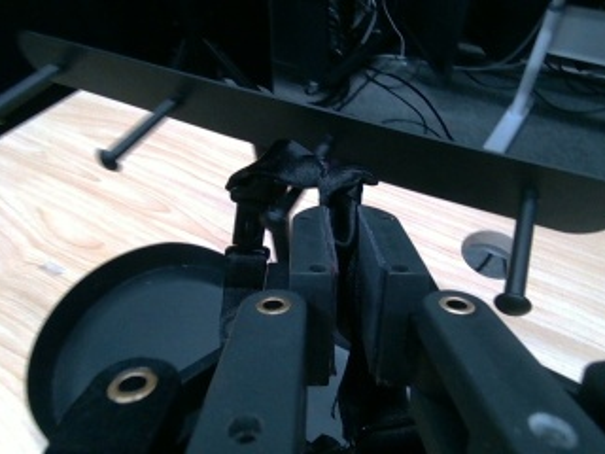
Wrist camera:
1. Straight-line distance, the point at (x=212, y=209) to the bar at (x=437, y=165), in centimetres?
28.5
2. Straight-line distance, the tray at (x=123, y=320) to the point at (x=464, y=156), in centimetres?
27.7
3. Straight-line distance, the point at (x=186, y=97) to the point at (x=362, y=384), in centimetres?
12.6
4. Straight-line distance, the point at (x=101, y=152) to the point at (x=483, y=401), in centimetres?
13.7
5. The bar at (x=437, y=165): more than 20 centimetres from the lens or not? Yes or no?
No.
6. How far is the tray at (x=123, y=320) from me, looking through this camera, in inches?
12.2
